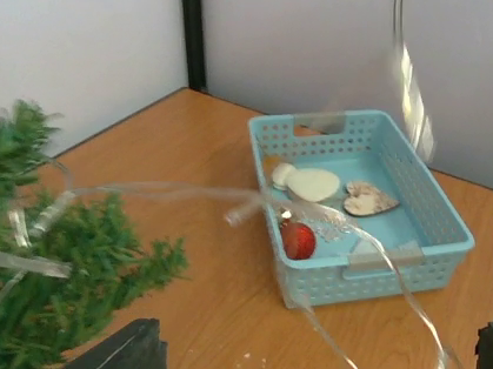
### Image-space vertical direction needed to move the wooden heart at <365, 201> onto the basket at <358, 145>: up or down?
Up.

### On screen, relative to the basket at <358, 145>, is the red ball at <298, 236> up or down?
Down.

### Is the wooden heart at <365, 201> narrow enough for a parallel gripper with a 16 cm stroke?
Yes.

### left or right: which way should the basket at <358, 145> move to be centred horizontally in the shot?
Left.

